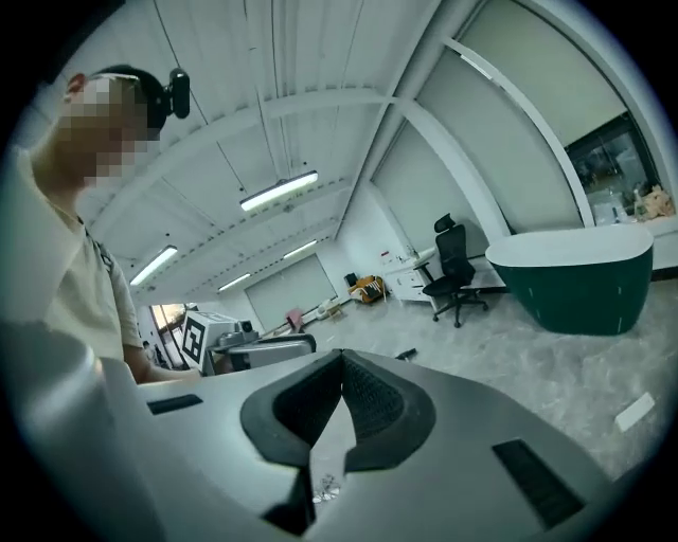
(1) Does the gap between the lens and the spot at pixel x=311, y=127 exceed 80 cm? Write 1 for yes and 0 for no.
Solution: 1
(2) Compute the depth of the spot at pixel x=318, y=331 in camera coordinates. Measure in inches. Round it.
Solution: That's 165 in.
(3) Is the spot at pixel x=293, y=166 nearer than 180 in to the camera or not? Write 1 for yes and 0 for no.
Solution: 1
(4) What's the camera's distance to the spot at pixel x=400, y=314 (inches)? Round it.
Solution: I'd estimate 105 in.
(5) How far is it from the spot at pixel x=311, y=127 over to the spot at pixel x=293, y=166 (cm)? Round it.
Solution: ~68 cm
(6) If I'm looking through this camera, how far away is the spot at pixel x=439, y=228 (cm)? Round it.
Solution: Roughly 192 cm from the viewpoint.
